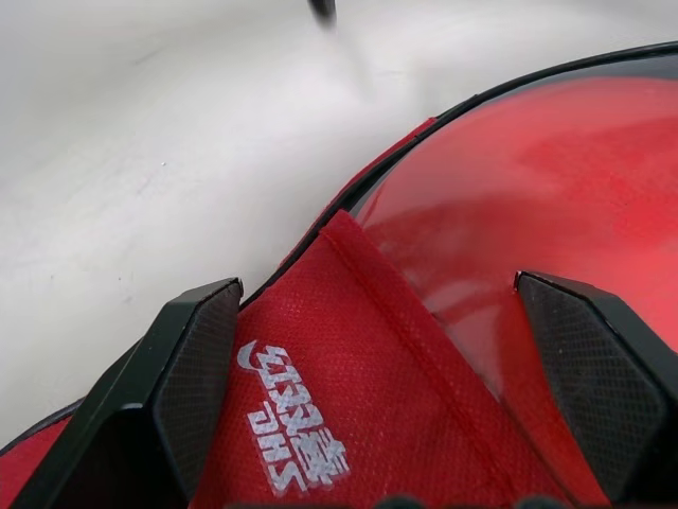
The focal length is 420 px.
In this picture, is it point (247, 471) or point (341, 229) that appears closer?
point (247, 471)

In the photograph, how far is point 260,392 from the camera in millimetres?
91

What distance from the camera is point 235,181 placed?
6.89 inches

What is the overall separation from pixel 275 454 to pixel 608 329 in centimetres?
6.6

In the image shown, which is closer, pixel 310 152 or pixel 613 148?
pixel 613 148

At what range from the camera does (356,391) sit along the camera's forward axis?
0.093 meters

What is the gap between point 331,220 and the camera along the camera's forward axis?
11.8 cm

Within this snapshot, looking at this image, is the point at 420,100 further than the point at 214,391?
Yes

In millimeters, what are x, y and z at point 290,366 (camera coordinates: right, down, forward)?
(-10, 26, 95)

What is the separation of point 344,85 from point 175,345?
166 mm

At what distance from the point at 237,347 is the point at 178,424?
0.102 ft

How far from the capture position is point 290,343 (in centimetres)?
9.9

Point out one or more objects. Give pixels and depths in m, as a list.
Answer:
- white logo (290, 424): 0.087 m

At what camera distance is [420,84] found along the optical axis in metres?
0.193

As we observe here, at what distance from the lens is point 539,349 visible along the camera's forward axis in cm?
8.9

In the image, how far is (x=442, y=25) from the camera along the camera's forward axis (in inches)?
8.46

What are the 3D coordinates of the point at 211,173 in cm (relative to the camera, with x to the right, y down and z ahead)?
(-5.3, -3.5, 17.9)
